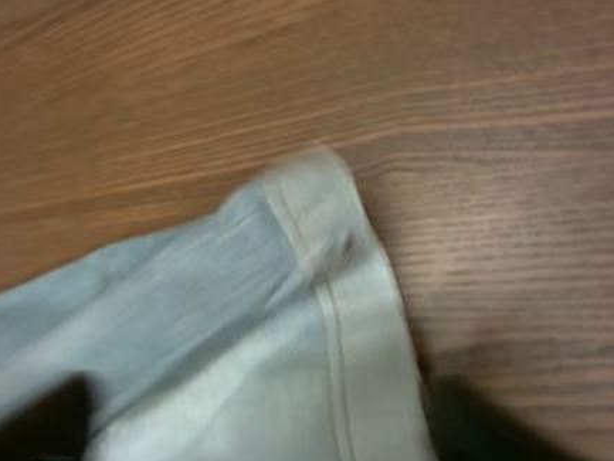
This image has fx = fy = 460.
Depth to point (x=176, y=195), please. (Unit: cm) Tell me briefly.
Around 27.4 cm.
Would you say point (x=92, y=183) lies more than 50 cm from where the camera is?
Nope.
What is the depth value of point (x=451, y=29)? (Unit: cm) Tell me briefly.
Somewhere near 24.0 cm.
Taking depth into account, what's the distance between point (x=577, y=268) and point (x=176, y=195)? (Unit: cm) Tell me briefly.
Approximately 20.8 cm.
